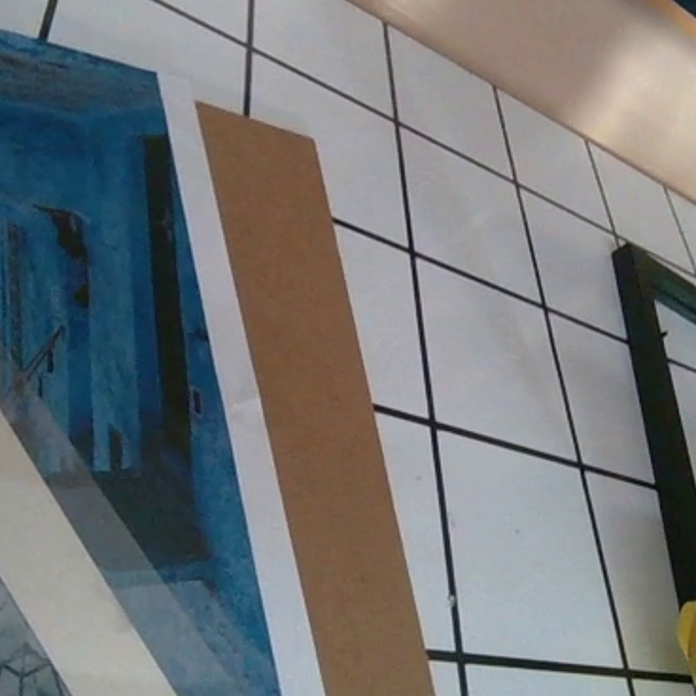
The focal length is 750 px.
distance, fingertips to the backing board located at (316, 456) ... 200mm.
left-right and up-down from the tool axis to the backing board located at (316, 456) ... 1mm left, then 97mm down.
